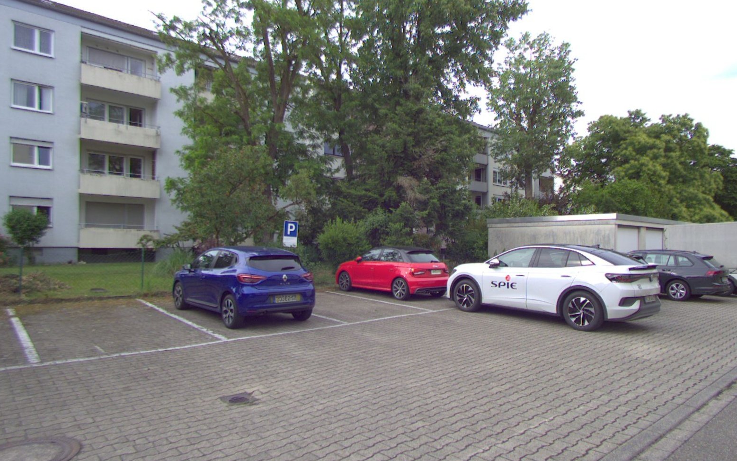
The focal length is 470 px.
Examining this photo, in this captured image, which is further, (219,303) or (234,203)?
(234,203)

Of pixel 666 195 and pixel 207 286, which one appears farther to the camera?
pixel 666 195

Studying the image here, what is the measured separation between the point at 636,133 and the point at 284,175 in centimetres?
3466

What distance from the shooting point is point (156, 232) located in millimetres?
26972

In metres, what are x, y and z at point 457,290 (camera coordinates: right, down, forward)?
(2.13, 1.37, 11.13)

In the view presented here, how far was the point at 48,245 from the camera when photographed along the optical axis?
24156 mm

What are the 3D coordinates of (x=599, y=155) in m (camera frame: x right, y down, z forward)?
(21.65, -6.75, 43.65)

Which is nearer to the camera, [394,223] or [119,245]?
[394,223]

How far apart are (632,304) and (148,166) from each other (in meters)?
27.3

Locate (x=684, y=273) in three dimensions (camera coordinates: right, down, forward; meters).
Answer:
(9.43, 1.24, 13.83)

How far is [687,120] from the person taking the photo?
131 ft

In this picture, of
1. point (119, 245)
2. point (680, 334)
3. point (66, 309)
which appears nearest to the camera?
point (680, 334)

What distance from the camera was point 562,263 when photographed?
30.3ft

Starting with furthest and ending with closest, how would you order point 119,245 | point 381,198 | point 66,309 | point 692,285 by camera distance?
point 119,245
point 381,198
point 692,285
point 66,309

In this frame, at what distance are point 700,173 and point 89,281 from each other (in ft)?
151

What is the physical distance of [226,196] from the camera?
14.0m

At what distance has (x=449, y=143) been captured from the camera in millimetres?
18587

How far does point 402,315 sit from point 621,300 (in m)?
4.21

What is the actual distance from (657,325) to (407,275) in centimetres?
577

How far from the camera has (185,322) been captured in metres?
8.89

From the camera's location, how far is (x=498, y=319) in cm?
977

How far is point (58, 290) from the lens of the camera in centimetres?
1181

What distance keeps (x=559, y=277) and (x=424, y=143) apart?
10371 millimetres
